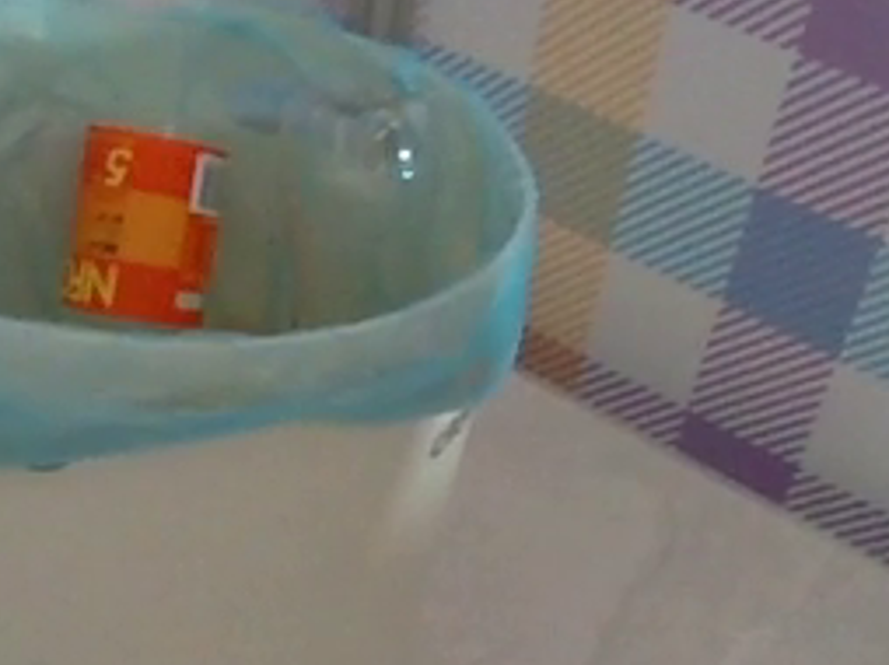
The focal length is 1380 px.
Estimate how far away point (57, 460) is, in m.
0.390
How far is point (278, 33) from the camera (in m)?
0.578
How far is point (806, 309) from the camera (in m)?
0.886
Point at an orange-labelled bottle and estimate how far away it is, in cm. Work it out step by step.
Pixel: (145, 225)
Edges: (76, 217), (215, 236)
Span in the image = √((215 − 76)² + (236 − 217)²) = 140 px
Real span ≈ 5.5 cm
Depth = focal length × real span / span in the image = 1380 × 5.5 / 140 = 54.2 cm
